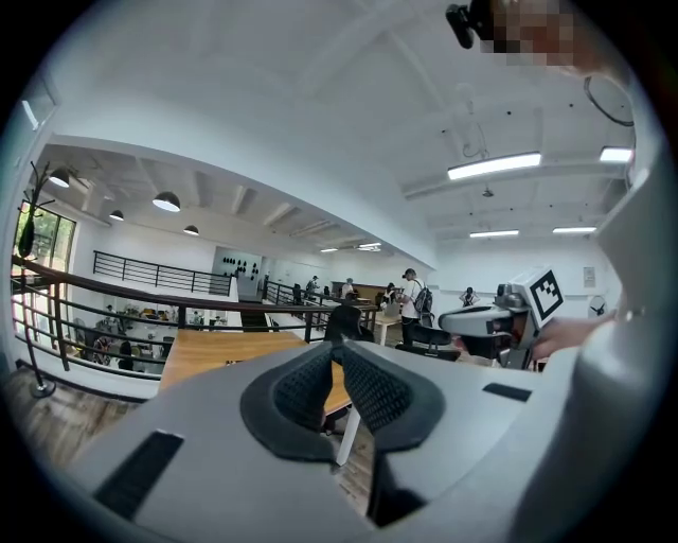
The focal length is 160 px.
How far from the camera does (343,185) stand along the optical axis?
83.83 inches

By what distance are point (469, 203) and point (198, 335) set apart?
512.0 centimetres

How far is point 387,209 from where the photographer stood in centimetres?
288.2

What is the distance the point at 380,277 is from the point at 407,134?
470.0cm

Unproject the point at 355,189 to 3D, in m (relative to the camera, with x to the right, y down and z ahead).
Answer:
(0.291, -1.170, 2.292)

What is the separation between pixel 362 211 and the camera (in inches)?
93.32

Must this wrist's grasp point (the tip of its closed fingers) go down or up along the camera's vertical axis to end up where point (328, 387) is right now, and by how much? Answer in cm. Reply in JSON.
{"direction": "down", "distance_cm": 3.2}

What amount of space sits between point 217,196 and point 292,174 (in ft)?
14.148

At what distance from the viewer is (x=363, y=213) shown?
2.380m

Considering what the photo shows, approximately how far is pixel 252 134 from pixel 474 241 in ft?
20.428

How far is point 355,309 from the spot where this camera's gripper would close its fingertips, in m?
1.079

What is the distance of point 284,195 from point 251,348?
57.79 inches

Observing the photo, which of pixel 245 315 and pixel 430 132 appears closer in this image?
pixel 430 132

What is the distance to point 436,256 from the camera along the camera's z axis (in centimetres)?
488.3

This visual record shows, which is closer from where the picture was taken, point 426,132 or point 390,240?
point 426,132

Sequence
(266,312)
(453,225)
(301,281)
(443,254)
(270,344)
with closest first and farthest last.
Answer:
(270,344) → (266,312) → (453,225) → (443,254) → (301,281)

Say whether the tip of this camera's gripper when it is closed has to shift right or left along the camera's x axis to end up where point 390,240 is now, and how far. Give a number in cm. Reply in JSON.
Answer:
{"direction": "right", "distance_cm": 100.0}

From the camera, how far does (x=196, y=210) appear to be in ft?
14.277

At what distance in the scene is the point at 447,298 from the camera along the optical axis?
4.600 meters

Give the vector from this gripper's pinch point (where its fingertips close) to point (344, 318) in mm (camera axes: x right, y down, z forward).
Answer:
(58, 357, 1092)

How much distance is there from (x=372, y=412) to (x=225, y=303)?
1551mm

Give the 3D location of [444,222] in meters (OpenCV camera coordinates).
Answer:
(3.236, -1.310, 4.166)

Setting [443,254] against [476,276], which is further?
[443,254]

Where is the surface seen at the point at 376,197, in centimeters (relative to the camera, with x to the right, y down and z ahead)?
(71.2, -120.6, 265.6)

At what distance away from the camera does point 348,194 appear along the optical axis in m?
2.181

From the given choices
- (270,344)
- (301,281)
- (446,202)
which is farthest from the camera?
(301,281)

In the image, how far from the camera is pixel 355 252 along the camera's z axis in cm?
667.8
